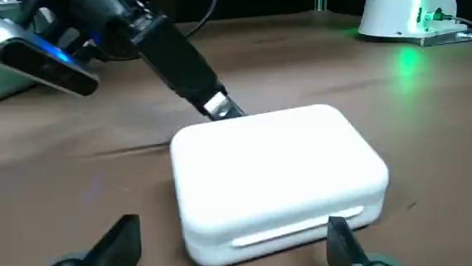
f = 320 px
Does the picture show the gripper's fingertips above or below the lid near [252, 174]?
below
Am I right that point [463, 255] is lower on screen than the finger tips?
yes
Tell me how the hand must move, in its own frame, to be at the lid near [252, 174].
0.8 cm right; 2.0 cm up; 0.7 cm forward
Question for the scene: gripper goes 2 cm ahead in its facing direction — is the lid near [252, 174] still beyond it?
no
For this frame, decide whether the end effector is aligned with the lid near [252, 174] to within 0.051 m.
yes
